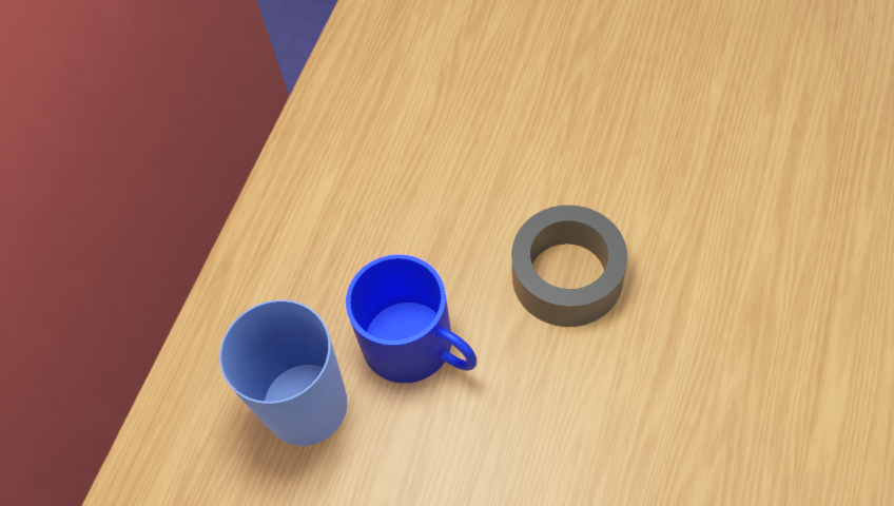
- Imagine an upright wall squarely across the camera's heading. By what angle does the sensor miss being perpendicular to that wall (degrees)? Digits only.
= 29
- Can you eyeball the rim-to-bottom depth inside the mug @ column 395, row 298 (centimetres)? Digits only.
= 9
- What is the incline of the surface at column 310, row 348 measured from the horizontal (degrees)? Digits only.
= 87
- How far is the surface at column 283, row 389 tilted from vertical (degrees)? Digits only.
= 90
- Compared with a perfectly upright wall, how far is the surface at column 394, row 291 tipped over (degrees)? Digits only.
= 0
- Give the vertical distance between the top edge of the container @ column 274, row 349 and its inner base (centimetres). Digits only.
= 13
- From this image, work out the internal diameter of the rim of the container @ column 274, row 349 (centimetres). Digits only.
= 9
